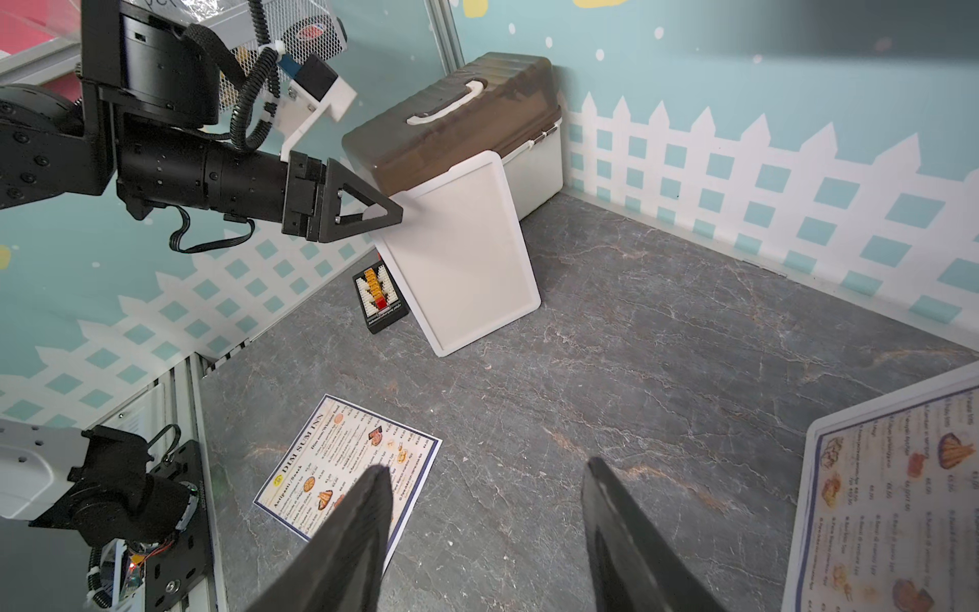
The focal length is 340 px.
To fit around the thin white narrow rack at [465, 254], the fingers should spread 16.4cm.
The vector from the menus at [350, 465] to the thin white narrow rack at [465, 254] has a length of 28.7cm.
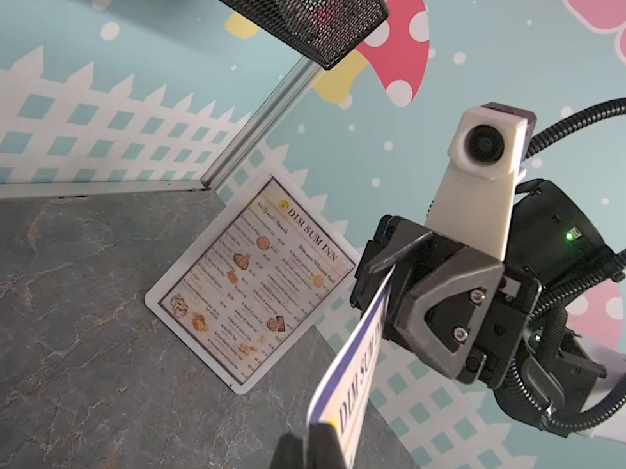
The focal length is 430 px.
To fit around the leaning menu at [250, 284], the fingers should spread 21.4cm.
